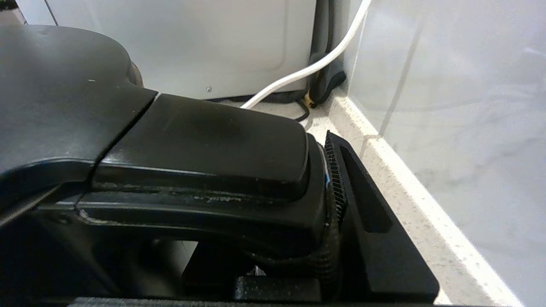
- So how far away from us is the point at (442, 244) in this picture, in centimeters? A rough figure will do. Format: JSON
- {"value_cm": 24}
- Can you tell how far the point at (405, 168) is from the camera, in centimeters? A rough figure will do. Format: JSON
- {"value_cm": 29}
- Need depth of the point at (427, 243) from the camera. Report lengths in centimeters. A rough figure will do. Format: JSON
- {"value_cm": 26}
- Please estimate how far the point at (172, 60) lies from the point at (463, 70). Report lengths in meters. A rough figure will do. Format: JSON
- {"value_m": 0.34}
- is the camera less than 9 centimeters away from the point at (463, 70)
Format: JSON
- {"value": false}
